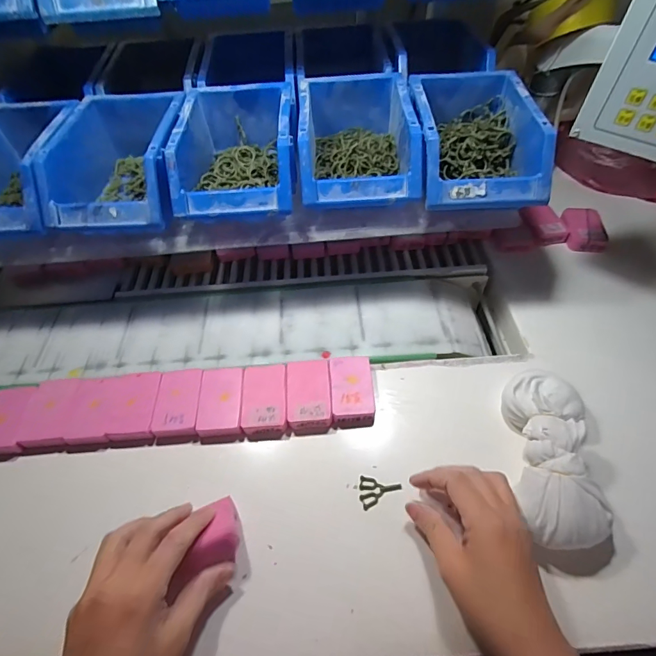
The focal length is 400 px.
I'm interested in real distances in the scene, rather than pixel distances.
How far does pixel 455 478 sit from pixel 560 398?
0.484 feet

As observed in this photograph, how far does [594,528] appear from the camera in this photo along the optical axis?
314 mm

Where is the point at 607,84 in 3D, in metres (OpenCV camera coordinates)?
(0.251, -0.219, 0.360)

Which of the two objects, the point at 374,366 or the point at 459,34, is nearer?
the point at 374,366

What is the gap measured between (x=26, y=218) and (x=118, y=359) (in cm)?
17.0

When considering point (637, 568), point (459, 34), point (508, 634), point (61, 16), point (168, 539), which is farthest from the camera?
point (459, 34)

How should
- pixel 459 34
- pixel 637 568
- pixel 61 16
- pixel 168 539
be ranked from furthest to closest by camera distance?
1. pixel 459 34
2. pixel 61 16
3. pixel 637 568
4. pixel 168 539

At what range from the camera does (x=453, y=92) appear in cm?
47.8

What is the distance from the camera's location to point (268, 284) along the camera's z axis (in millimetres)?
535

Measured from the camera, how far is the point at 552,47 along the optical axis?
53.9cm

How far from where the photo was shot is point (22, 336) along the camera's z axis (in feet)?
1.610

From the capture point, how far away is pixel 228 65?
61.2 centimetres

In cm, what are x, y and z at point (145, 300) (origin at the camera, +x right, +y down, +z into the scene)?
(-23.7, -3.5, 52.0)

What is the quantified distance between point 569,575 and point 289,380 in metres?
0.296

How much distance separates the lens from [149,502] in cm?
38.4

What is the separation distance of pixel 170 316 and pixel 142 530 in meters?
0.260

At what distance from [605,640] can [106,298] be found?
62.2 cm

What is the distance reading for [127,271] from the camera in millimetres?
556

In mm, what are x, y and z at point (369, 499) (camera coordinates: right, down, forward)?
(38, 157, 367)

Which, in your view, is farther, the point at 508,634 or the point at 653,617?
the point at 653,617

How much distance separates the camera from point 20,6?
1.341ft

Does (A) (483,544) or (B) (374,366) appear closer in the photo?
(A) (483,544)

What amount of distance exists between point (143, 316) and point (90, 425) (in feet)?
0.480
